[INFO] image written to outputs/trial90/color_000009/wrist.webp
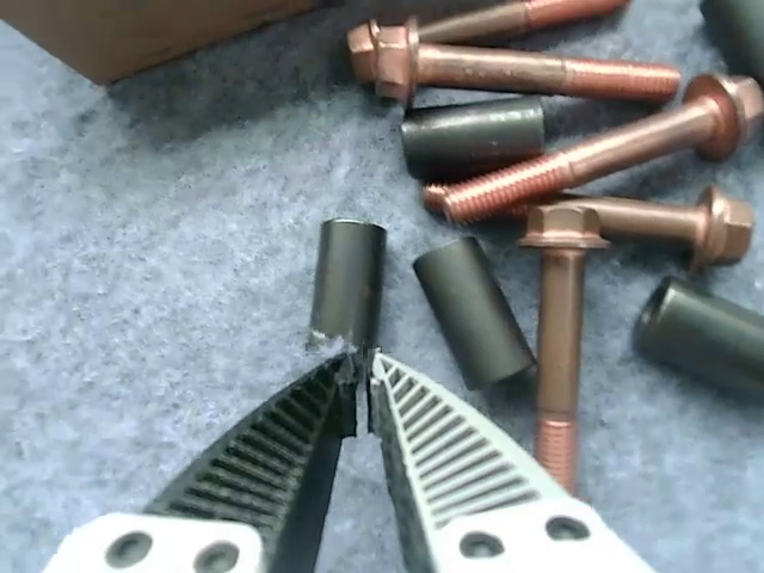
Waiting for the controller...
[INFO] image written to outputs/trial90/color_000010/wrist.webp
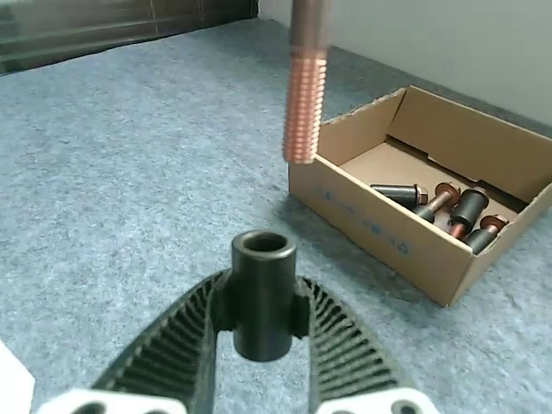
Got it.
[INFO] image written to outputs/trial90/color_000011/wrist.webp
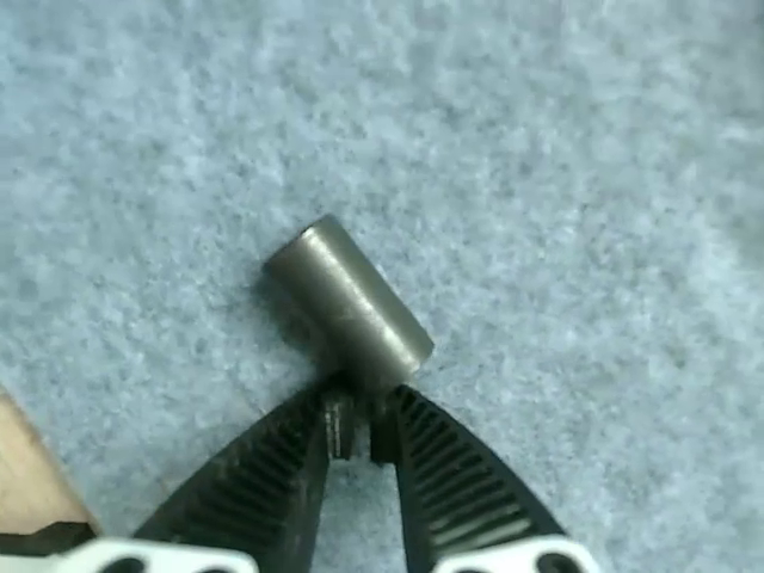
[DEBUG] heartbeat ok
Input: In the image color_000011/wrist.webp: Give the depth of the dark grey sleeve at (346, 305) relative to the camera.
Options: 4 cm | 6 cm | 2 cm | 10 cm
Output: 10 cm
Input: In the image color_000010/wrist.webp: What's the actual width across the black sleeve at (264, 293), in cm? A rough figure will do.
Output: 2 cm.
